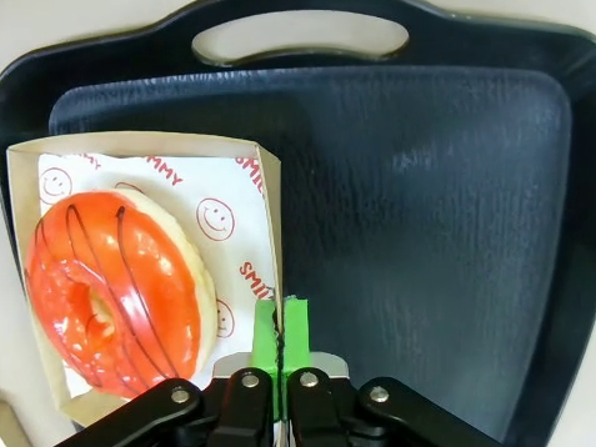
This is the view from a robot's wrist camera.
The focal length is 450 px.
farther from viewpoint the surface at x=30, y=402 vs the surface at x=268, y=8: the surface at x=30, y=402
the surface at x=274, y=5/the surface at x=264, y=70 farther from lens: the surface at x=264, y=70
camera range to the surface at x=457, y=411: 24 cm
the surface at x=21, y=441/the surface at x=126, y=162 farther from lens: the surface at x=21, y=441
distance from the red donut at pixel x=115, y=287 to the box at pixel x=245, y=189: 6 cm
